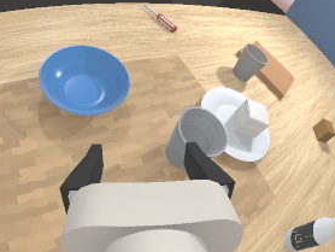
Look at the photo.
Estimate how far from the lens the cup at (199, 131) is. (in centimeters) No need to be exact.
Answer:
38 centimeters
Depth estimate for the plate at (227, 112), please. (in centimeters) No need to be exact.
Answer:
48 centimeters
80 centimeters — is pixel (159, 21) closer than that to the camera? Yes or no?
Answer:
Yes
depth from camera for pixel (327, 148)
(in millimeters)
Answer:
581 millimeters
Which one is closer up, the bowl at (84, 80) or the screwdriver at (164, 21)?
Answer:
The bowl
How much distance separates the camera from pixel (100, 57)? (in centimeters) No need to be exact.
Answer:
39 centimeters
